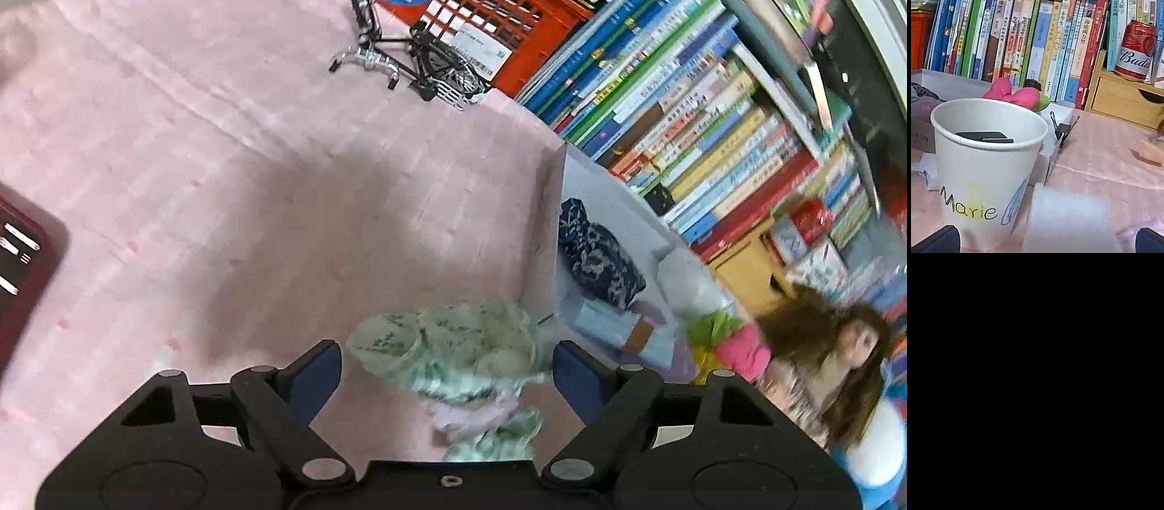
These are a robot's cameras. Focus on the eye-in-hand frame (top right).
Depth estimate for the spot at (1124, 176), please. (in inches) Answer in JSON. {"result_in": 13}
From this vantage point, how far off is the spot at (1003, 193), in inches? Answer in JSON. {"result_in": 7}
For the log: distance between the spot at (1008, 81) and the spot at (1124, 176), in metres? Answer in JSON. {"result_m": 0.18}
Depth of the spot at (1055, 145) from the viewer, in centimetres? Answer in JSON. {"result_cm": 32}
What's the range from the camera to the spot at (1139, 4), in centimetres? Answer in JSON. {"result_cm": 55}
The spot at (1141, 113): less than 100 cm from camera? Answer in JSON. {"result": true}
